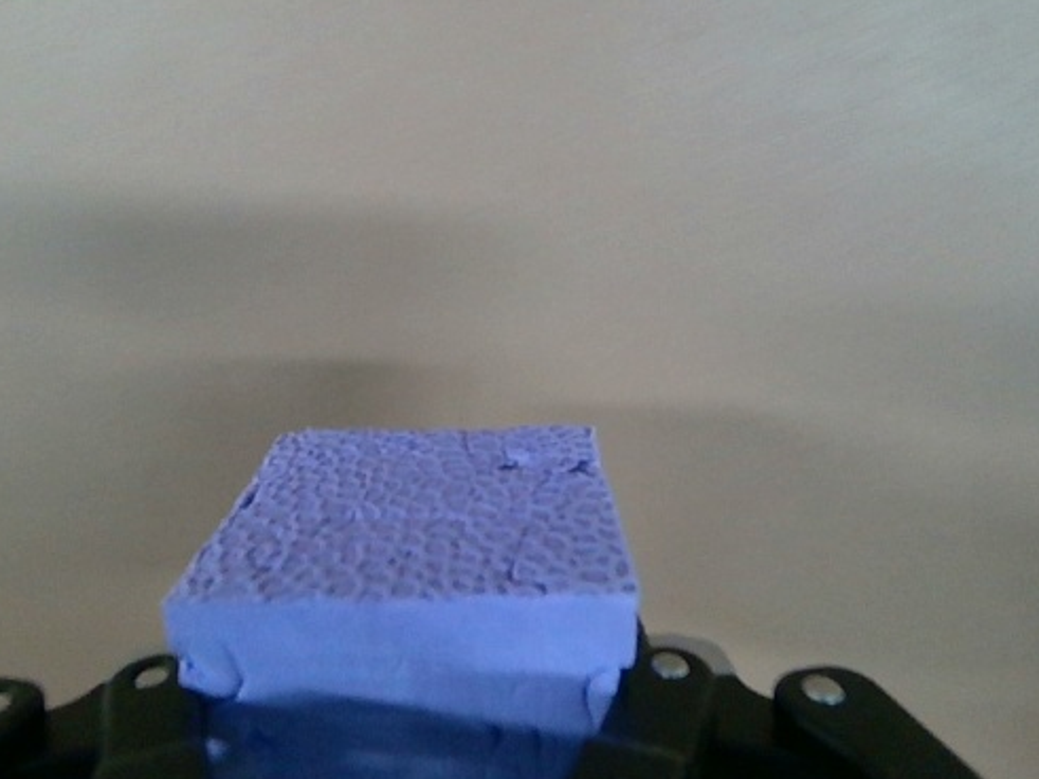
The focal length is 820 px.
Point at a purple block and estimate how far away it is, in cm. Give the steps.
Pixel: (445, 572)
Edge pixels: (183, 578), (633, 578)
Apparent span = 633 − 183 = 450 px
Physical span ≈ 6.3 cm
Distance = focal length × physical span / apparent span = 820 × 6.3 / 450 = 11.5 cm
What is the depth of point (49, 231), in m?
0.254
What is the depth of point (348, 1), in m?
0.235
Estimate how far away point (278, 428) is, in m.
0.258
